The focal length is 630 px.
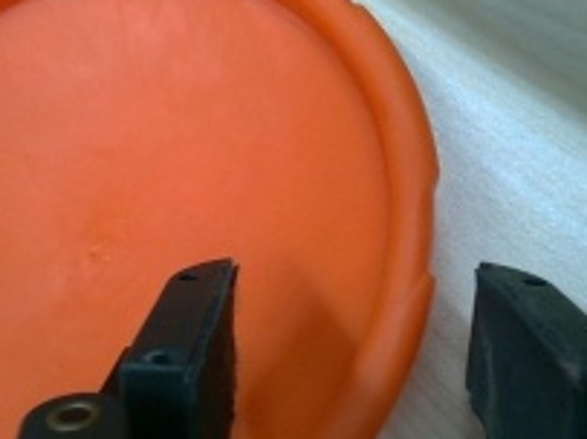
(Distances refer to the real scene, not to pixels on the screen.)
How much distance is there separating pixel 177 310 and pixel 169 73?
0.269ft

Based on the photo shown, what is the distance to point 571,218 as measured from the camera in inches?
4.71

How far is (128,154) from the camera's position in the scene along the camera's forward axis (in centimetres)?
14.5

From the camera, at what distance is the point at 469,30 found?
14.2 cm

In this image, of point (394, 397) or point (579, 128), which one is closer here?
point (394, 397)

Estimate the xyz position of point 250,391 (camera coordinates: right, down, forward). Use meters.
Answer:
(-0.008, 0.033, 0.119)

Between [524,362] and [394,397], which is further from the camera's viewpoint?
[394,397]

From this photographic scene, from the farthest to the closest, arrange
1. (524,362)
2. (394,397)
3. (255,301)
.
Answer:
(255,301), (394,397), (524,362)

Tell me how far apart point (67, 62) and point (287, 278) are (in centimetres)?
7.8

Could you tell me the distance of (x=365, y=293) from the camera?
0.118 m

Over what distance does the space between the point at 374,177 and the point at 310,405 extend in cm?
4.5

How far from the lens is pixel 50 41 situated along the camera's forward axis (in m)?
0.156

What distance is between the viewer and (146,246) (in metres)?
0.137

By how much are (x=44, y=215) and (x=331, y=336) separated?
7.3 cm

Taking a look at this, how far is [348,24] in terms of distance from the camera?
129 millimetres

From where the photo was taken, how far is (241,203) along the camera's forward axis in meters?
0.134

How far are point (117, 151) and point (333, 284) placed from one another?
0.200 ft

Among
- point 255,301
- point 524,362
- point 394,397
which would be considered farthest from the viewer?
point 255,301

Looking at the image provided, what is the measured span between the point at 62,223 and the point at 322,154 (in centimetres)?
6.1

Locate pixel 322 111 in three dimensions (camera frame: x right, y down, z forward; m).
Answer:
(0.006, -0.022, 0.133)

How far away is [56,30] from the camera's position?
0.513ft

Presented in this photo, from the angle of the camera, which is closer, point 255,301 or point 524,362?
point 524,362

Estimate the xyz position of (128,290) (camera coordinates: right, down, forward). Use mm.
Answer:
(-35, 15, 134)
